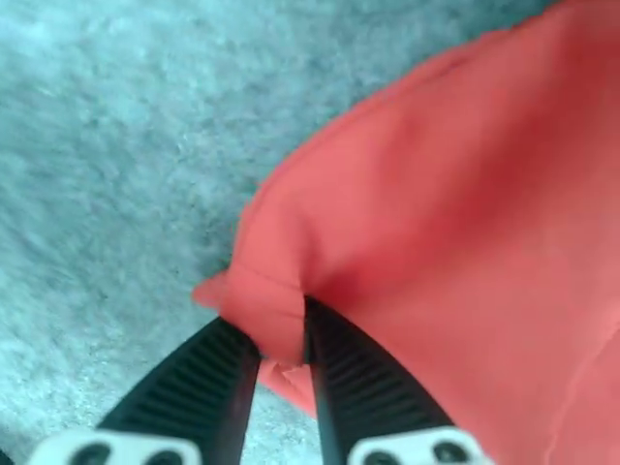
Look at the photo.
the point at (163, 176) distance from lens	4 in.
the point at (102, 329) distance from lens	5 in.
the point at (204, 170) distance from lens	4 in.
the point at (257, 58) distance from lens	3 in.
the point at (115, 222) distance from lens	4 in.
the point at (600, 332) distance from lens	4 in.
